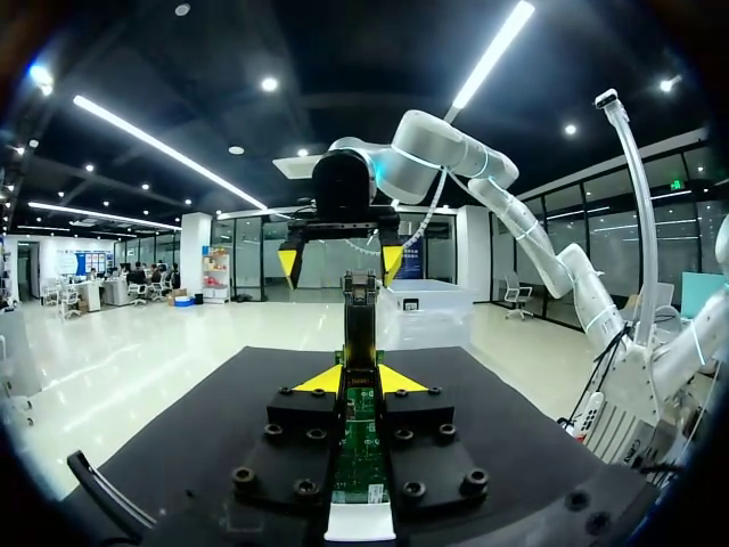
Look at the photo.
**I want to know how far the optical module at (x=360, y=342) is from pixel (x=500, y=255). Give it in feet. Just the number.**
19.4

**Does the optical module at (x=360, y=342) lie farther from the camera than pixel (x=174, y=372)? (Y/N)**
N

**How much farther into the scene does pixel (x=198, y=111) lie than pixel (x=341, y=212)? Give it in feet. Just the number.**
4.5

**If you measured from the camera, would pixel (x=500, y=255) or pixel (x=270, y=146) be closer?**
pixel (x=270, y=146)

